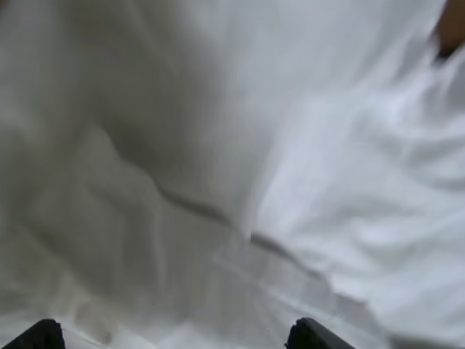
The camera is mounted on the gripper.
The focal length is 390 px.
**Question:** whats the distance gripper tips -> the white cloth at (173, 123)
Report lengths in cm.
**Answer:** 9.9 cm

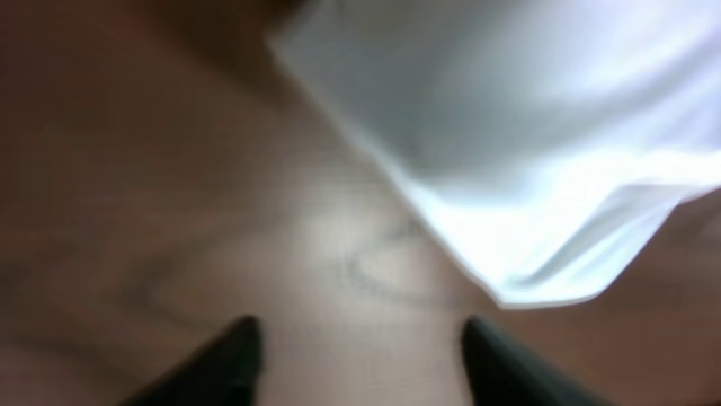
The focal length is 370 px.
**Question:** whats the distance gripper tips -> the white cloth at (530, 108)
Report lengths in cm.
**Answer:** 13.7 cm

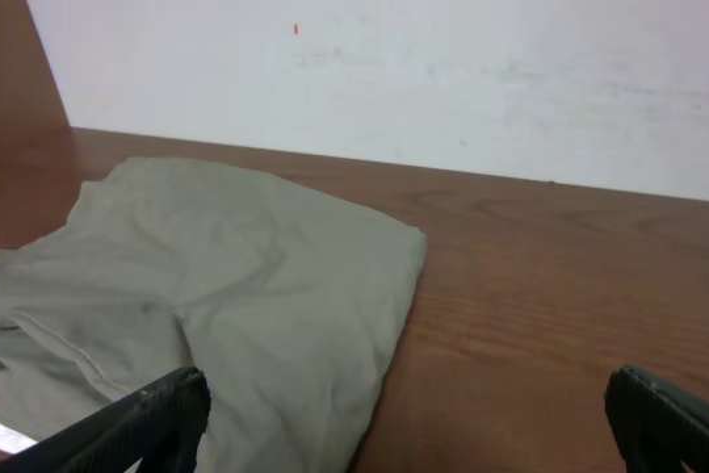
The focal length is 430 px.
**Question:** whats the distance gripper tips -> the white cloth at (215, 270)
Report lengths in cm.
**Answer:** 24.0 cm

